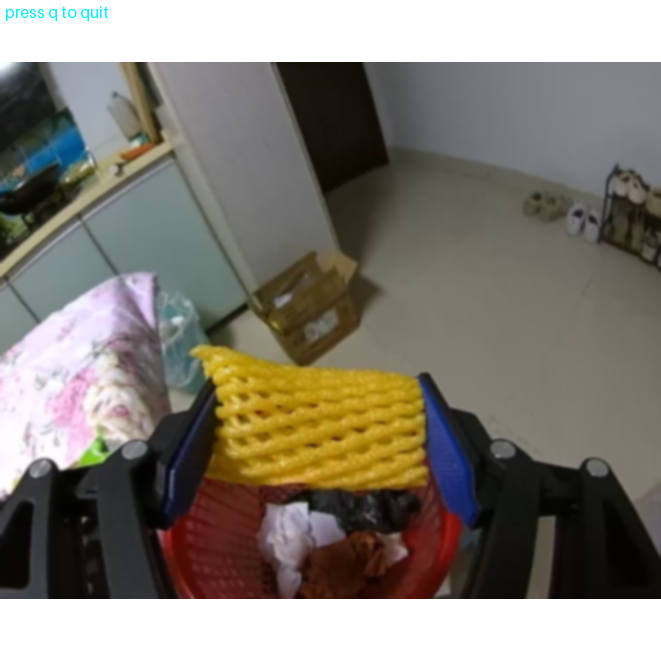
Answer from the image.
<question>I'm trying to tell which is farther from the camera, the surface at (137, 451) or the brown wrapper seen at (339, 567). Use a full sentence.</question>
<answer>Between the surface at (137, 451) and the brown wrapper seen at (339, 567), the object deeper in the scene is the brown wrapper seen at (339, 567).</answer>
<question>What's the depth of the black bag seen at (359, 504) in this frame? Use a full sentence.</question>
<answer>The black bag seen at (359, 504) is at a depth of 10.7 inches.</answer>
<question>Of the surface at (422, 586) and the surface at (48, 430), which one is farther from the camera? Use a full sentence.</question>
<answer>Of the surface at (48, 430) and the surface at (422, 586), the more distant from the viewpoint is the surface at (48, 430).</answer>
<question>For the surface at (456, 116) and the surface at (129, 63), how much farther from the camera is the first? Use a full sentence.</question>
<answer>The surface at (456, 116) is farther from the camera than the surface at (129, 63) by 32.8 inches.</answer>
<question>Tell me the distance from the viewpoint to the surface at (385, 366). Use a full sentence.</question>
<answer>The estimated depth of the surface at (385, 366) from the camera is 41.9 inches.</answer>
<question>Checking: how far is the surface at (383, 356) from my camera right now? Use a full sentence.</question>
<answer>From where the picture was taken, the surface at (383, 356) is about 43.2 inches away.</answer>
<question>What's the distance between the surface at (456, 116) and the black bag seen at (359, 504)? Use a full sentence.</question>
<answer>The real-world distance between the surface at (456, 116) and the black bag seen at (359, 504) is approximately 76.2 inches.</answer>
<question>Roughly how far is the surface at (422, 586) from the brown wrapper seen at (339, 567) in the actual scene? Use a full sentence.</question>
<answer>The distance separating the surface at (422, 586) and the brown wrapper seen at (339, 567) is roughly 5.1 inches.</answer>
